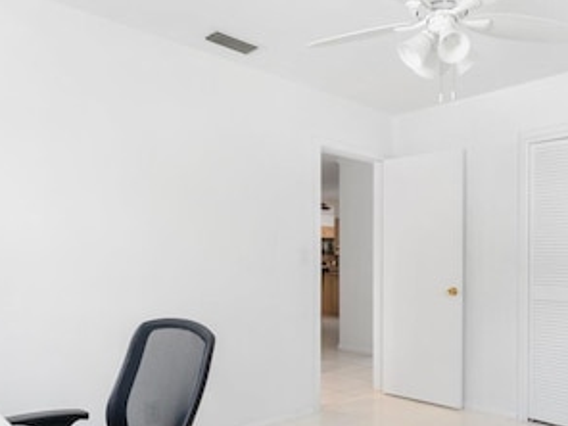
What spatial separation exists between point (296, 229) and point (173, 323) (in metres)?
2.13

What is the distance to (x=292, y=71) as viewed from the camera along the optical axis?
12.6ft

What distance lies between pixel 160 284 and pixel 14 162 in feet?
3.23

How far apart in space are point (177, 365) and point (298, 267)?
2.23m

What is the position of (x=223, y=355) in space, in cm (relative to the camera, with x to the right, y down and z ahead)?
(-37, 96, 352)

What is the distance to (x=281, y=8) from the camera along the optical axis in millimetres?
2927

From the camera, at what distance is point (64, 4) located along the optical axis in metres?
3.10

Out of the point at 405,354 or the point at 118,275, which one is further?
the point at 405,354

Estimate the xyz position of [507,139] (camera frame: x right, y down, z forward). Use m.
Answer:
(1.73, -0.56, 3.83)

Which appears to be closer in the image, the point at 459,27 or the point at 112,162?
the point at 459,27

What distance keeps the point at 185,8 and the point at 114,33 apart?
19.2 inches

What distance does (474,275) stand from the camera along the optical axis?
397cm

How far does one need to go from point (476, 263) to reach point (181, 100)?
96.8 inches

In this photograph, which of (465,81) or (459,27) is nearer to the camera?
(459,27)

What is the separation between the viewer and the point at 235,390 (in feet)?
11.6

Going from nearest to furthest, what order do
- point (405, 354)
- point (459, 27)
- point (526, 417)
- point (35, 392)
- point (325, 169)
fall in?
point (459, 27)
point (35, 392)
point (526, 417)
point (405, 354)
point (325, 169)

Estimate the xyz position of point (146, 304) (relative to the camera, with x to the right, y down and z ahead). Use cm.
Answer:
(-78, 56, 324)

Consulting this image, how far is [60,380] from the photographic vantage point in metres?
2.92

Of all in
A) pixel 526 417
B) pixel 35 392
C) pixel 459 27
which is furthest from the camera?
pixel 526 417

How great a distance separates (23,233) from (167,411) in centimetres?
157

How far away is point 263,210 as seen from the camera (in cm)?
381

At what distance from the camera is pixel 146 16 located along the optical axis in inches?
125

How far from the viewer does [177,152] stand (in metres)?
3.44
